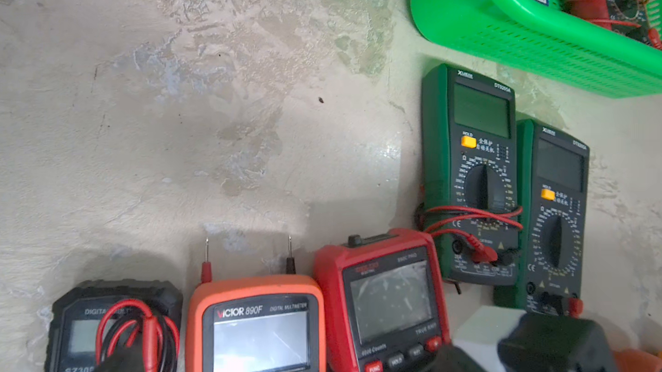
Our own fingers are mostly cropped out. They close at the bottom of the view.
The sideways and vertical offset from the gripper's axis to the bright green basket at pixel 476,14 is 13.4 centimetres to the right and 9.2 centimetres up.
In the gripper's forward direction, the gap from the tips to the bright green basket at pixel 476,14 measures 19.5 centimetres.
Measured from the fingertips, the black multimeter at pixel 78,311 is 13.4 centimetres away.
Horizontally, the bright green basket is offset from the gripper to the right.
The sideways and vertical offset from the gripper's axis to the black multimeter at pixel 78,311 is 11.4 centimetres to the left and 4.1 centimetres down.
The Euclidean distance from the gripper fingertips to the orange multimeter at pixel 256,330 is 8.6 centimetres.
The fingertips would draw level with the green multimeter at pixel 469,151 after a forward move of 17.5 centimetres.
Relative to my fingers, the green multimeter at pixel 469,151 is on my right.
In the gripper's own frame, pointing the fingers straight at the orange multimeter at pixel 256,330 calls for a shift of 2.1 centimetres to the left and 5.8 centimetres down.
